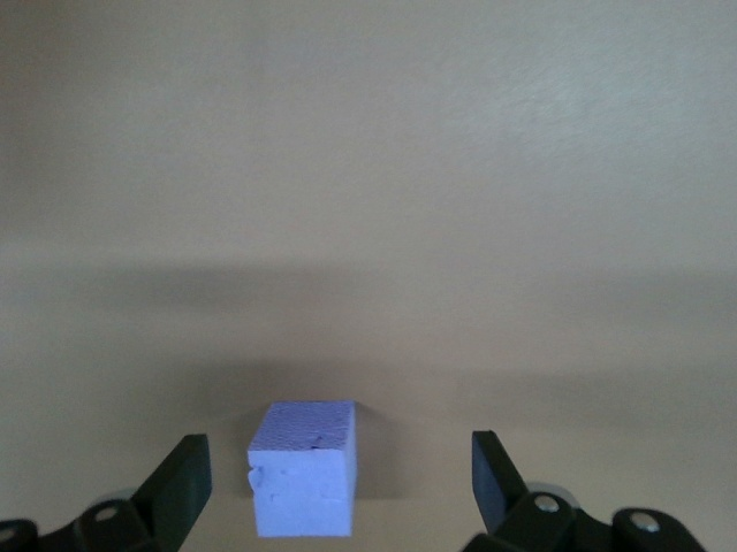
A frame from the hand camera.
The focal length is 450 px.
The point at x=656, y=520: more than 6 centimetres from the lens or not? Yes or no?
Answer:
Yes
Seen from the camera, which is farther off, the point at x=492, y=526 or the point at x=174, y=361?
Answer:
The point at x=174, y=361 lies farther out.
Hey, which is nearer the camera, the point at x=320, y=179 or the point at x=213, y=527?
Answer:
I'd say the point at x=320, y=179.
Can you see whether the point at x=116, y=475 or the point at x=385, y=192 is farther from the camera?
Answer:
Probably the point at x=116, y=475.
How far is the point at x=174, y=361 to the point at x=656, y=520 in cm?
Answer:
About 29.8 centimetres apart.
